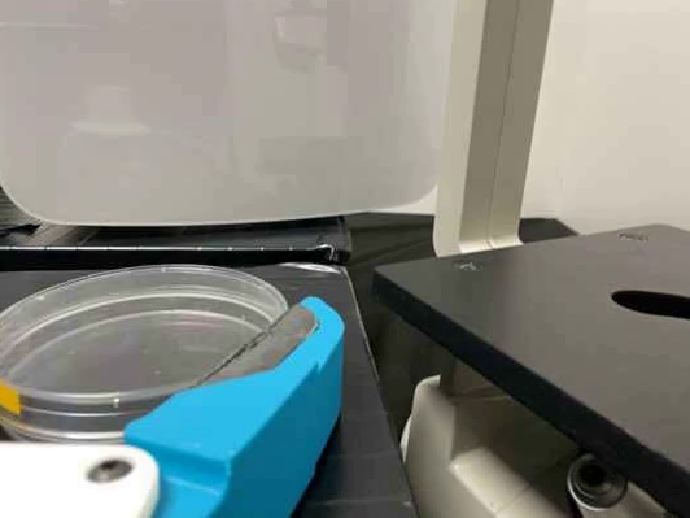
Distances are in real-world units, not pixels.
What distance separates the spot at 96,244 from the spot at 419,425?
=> 0.160 m
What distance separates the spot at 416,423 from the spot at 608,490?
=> 0.081 m
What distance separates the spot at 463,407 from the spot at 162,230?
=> 0.164 m
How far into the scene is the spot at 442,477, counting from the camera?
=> 0.228 m
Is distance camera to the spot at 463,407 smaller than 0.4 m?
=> Yes
